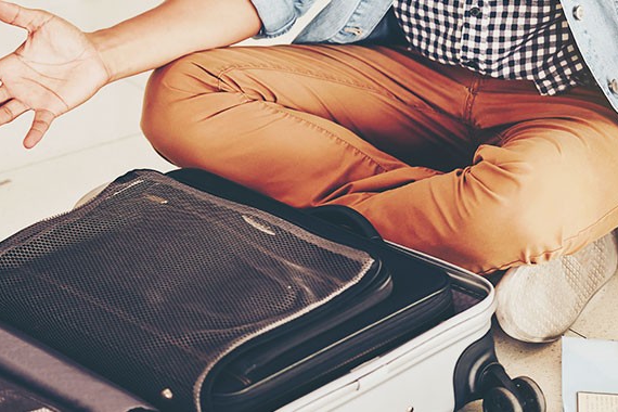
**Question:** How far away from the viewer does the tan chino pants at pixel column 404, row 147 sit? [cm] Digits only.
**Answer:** 233.2

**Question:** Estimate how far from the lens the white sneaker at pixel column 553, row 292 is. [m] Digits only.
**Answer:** 2.148

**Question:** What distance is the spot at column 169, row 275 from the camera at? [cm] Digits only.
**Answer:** 184.3

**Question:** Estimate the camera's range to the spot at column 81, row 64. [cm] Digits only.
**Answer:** 210.1

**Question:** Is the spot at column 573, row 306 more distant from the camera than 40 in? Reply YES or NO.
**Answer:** YES

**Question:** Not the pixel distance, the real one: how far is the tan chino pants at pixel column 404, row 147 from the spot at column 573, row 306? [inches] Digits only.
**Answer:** 12.8

